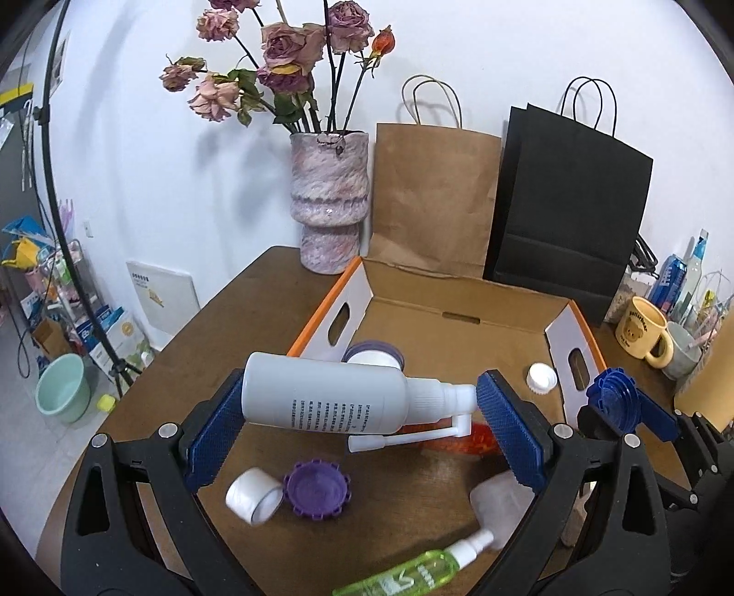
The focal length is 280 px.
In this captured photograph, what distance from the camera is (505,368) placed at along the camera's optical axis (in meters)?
0.315

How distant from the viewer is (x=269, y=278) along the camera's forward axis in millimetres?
467

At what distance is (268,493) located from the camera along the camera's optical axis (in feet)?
0.503

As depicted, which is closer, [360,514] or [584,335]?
[360,514]

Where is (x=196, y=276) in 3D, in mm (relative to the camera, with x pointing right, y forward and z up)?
(-504, 737, 43)

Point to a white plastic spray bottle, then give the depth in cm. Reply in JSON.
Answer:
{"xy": [326, 394], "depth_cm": 9.2}

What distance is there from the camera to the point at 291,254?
54.8 centimetres

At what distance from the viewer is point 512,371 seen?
0.311 metres

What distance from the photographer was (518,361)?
325mm

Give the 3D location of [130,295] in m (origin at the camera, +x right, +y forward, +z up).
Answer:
(-1.021, 0.922, -0.023)

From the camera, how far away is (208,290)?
0.756m

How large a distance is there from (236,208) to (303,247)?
0.794 ft

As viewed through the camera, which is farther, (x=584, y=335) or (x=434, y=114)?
(x=434, y=114)

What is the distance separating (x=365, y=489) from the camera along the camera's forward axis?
195 millimetres

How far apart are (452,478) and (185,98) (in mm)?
844

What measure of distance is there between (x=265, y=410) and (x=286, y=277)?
1.329 feet

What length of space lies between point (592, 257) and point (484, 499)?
0.389 m
